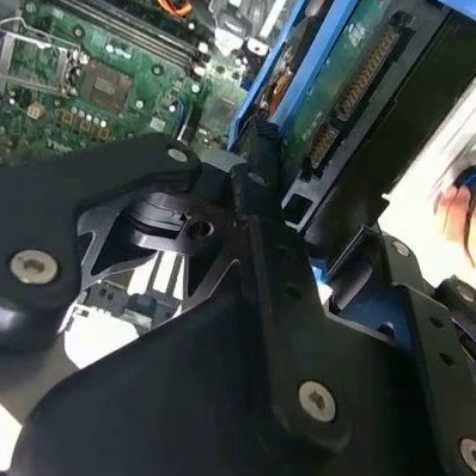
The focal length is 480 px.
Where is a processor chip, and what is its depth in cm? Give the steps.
Pixel: (107, 86)
Edge pixels: (84, 77), (126, 96)
Size in the image = √((126 - 84)² + (96 - 77)²) = 46 px
Actual size ≈ 4.2 cm
Depth = focal length × actual size / size in the image = 480 × 4.2 / 46 = 43.8 cm
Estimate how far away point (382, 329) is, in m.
0.10
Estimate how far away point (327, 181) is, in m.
0.13
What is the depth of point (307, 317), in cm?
7.7
